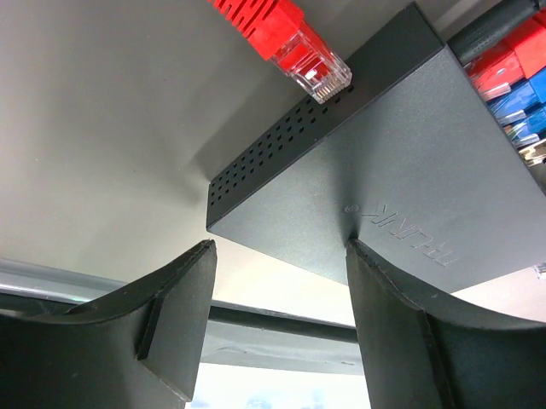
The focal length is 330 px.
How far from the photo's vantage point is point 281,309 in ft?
0.901

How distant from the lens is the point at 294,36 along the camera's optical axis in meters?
0.089

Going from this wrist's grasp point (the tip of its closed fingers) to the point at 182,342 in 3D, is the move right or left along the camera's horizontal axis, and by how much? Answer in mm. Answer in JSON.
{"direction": "left", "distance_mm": 30}

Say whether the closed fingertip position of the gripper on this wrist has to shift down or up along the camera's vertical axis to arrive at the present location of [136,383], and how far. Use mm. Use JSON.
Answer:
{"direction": "down", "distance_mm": 20}

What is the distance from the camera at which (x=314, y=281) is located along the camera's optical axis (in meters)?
0.234

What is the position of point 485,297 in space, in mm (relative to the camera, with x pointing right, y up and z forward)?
(181, -81, 287)

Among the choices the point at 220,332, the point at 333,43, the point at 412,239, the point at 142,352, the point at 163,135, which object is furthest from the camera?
the point at 220,332

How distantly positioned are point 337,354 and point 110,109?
371mm

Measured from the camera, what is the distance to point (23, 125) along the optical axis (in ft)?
0.379

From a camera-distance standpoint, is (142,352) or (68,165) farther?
(68,165)

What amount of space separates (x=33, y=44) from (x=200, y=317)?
101 millimetres

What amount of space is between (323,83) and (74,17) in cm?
7.1

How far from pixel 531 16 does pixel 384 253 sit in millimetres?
102

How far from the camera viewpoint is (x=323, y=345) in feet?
1.193

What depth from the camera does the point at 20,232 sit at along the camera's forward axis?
0.166m

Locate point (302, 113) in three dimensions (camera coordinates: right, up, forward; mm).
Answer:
(8, 30, 110)

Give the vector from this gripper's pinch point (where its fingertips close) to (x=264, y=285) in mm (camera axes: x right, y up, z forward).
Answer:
(-10, -38, 85)

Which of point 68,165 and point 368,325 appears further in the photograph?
point 68,165

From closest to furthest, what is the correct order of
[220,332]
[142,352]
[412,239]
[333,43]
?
1. [142,352]
2. [333,43]
3. [412,239]
4. [220,332]

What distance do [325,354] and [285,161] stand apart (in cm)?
34.4

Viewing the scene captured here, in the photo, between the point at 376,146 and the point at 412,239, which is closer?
the point at 376,146

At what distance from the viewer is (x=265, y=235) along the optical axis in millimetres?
137

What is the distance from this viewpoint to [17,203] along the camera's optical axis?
0.486 feet

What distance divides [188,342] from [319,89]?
0.090m

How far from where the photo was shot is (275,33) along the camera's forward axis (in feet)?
0.289

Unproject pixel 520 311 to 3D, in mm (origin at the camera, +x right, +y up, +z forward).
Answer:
(241, -105, 326)

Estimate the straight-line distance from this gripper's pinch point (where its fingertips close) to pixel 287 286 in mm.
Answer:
97
